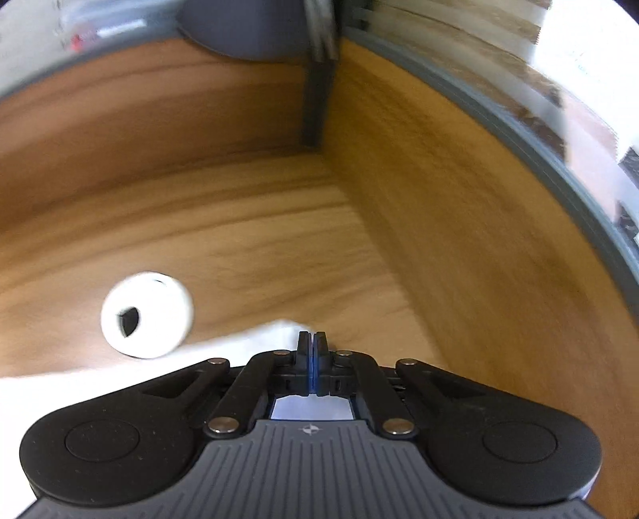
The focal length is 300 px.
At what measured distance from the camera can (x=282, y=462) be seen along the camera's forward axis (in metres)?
0.046

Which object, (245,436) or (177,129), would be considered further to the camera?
(177,129)

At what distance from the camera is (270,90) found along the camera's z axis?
0.209 m

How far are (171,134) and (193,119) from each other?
0.022 m

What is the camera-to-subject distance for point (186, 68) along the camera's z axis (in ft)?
0.546

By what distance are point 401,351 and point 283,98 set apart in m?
0.216

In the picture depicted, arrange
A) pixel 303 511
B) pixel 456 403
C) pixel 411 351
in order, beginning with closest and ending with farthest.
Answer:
pixel 303 511 → pixel 456 403 → pixel 411 351

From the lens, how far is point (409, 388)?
7.5 cm

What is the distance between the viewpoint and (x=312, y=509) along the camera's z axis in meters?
0.035

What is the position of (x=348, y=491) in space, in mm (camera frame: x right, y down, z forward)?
(4, 36, 39)

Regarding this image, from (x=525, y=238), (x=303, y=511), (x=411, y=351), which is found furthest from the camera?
(x=411, y=351)

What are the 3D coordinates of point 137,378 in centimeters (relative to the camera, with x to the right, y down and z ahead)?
(-9.8, 5.6, 12.8)

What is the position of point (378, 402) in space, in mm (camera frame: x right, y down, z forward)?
(13, 31, 65)

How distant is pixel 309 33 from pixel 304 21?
11 mm

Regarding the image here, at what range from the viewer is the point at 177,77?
169 mm

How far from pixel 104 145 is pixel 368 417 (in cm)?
26.4

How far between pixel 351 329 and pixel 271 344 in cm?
4.7

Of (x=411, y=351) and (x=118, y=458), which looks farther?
(x=411, y=351)

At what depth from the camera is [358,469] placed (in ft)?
0.146

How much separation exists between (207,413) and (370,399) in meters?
0.040

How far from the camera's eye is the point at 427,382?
0.075 meters

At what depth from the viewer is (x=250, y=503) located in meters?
0.035

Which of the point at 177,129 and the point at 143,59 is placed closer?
the point at 143,59
